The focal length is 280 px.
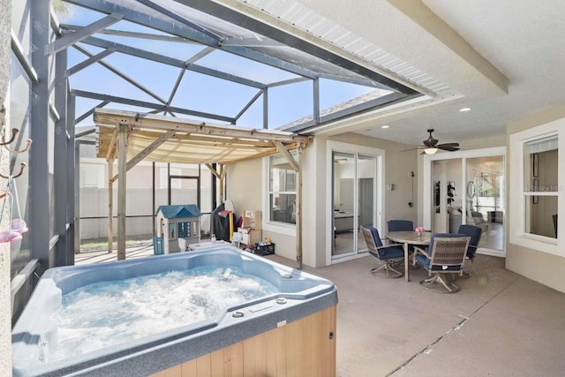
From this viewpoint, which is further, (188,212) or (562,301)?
(188,212)

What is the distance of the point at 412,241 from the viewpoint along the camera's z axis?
4.59 metres

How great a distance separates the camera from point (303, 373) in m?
2.06

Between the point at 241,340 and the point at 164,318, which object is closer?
the point at 241,340

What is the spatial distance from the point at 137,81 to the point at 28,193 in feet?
17.1

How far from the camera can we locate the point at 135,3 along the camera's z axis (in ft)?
13.5

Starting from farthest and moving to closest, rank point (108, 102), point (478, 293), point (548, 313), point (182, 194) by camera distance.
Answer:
1. point (182, 194)
2. point (108, 102)
3. point (478, 293)
4. point (548, 313)

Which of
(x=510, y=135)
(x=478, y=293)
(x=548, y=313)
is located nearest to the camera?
(x=548, y=313)

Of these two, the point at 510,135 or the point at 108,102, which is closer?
the point at 510,135

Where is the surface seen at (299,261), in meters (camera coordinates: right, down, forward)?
(0.34, 1.43, 5.49)

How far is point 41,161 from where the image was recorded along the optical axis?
2.62 meters

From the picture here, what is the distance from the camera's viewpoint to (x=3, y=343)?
956mm

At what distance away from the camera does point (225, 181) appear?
380 inches

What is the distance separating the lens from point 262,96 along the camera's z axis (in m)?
6.91

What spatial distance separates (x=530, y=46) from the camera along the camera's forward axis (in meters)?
2.57

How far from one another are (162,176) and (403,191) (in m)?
7.80

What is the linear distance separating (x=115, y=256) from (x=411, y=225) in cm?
659

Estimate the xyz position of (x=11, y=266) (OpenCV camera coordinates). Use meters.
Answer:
(-2.02, 0.58, 2.09)

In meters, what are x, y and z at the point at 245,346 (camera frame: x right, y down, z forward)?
(-0.24, 1.04, 1.85)

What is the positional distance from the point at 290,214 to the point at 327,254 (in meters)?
1.38

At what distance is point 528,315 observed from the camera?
3.41 metres

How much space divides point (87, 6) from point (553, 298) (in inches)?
313

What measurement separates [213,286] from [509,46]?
406 centimetres
